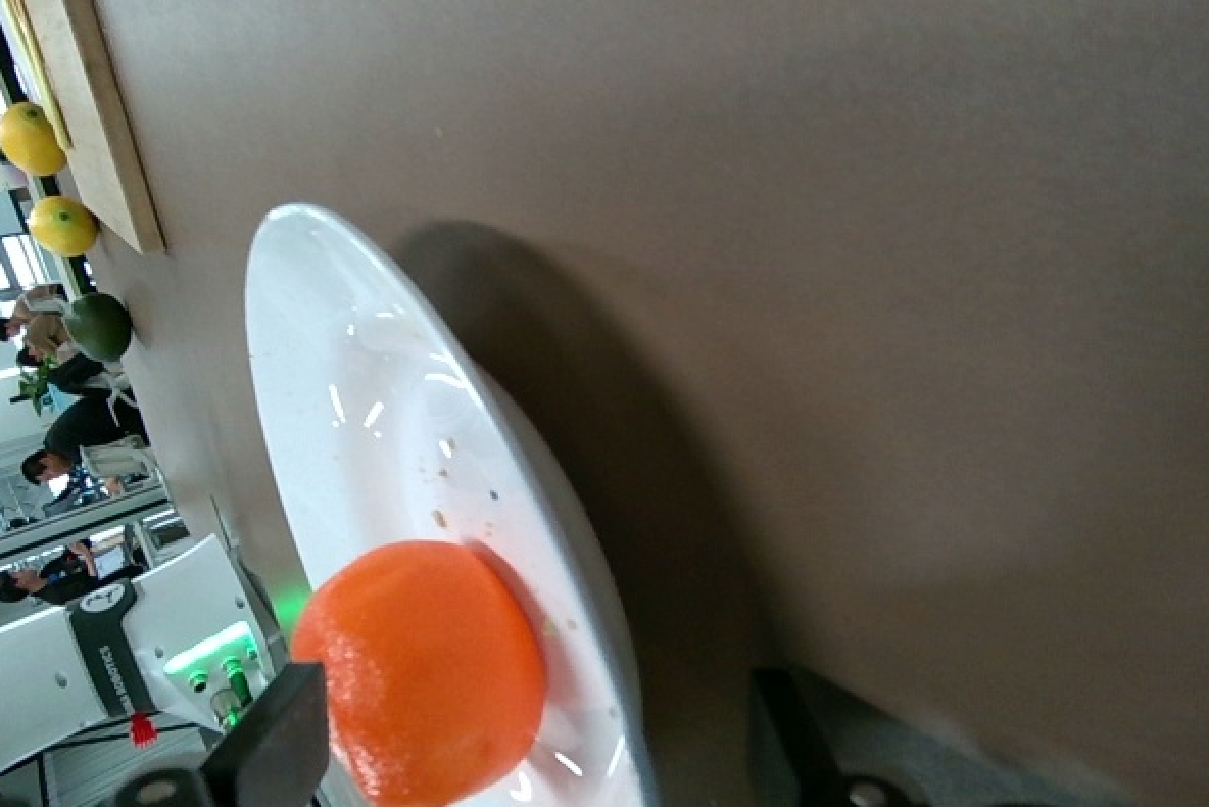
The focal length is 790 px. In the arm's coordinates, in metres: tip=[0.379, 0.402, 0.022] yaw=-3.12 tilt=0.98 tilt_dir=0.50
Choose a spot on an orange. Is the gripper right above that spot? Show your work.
Orange: pixel (419, 636)
Spot straight below the gripper: (646, 628)
Error right in the image ≈ -0.043 m
Error up in the image ≈ -0.013 m
Image right, in the arm's axes = (cos(yaw), sin(yaw)) = (cos(-3.12), sin(-3.12)) = (-1.000, -0.022)
Image up, in the arm's axes = (-sin(yaw), cos(yaw)) = (0.022, -1.000)
Move = error right * image right + error up * image up = -0.043 * (-1.000, -0.022) + (-0.013) * (0.022, -1.000) = (0.043, 0.014) m
Target = tip + move = (0.379, 0.402) + (0.043, 0.014) = (0.422, 0.416) m
Length of the move = sqrt(0.043^2 + 0.014^2) = 0.045 m
Lined up (within 0.02 m)? 0.045 >= 0.02, so no
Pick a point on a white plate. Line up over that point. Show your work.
White plate: pixel (393, 436)
Spot straight below the gripper: (646, 628)
Error right in the image ≈ -0.111 m
Error up in the image ≈ 0.002 m
Image right, in the arm's axes = (cos(yaw), sin(yaw)) = (cos(-3.12), sin(-3.12)) = (-1.000, -0.022)
Image up, in the arm's axes = (-sin(yaw), cos(yaw)) = (0.022, -1.000)
Move = error right * image right + error up * image up = -0.111 * (-1.000, -0.022) + 0.002 * (0.022, -1.000) = (0.111, 0.000) m
Target = tip + move = (0.379, 0.402) + (0.111, 0.000) = (0.490, 0.402) m
Length of the move = sqrt(0.111^2 + 0.000^2) = 0.111 m
Lined up already (within 0.02 m)? 0.111 >= 0.02, so no
